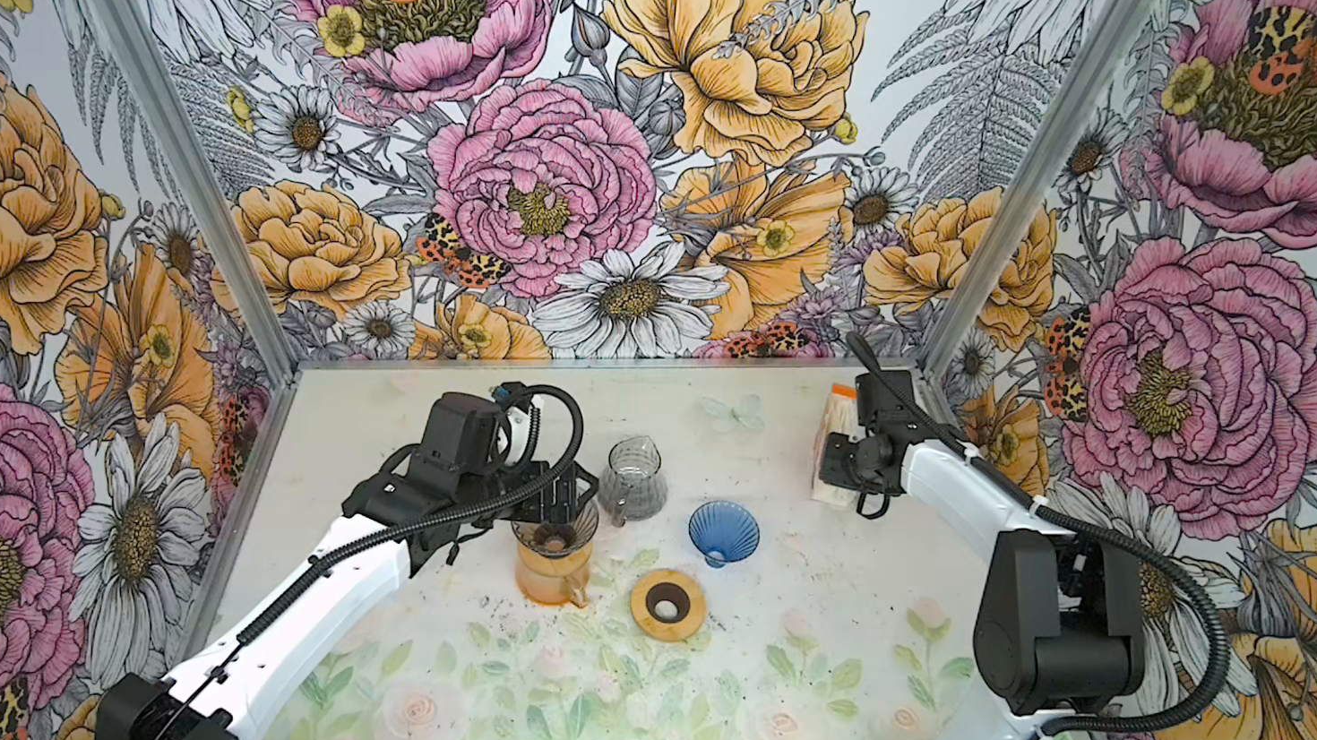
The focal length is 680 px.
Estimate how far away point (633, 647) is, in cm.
90.3
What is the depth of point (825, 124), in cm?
94.8
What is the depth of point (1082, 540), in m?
0.516
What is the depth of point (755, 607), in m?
0.946
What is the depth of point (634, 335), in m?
1.240
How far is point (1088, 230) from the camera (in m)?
0.902
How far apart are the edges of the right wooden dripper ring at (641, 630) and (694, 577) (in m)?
0.110
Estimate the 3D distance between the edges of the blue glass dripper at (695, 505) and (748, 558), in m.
0.106
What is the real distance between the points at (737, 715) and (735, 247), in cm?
69.5
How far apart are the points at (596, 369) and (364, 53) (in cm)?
62.1
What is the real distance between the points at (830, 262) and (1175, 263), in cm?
44.9
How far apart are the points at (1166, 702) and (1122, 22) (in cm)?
80.6
